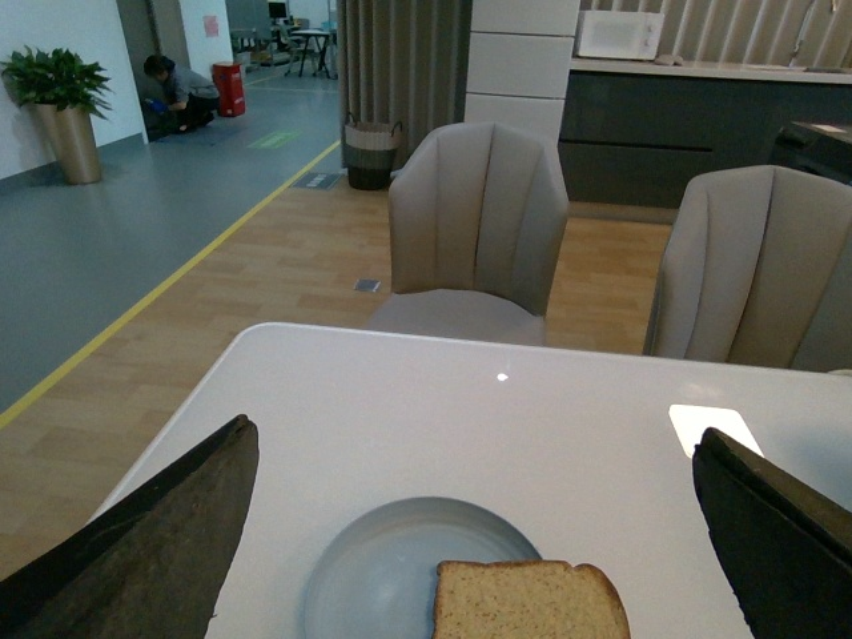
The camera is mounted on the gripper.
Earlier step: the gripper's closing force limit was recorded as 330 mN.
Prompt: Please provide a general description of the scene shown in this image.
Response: The image shows a glossy white table with a slice of bread and a round, pale grey-blue dish near two dark gripper fingers. Two upholstered chairs stand on the far side of the table, with dark cabinets and a white microwave behind them. To the left, a yellow line separates the wood-look floor from a blue-grey floor, where a potted plant stands and a person is crouching.

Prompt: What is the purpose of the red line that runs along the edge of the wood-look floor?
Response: The line along the edge of the wood-look floor is yellow, not red, and it appears to mark the boundary between the two floor areas.

Prompt: How far back from the lens is the point at pixel (386,567) in inches?
Response: It's about 18.0 inches away.

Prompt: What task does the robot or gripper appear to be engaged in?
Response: Handling a slice of bread at a dish

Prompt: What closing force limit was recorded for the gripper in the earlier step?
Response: 330 mN

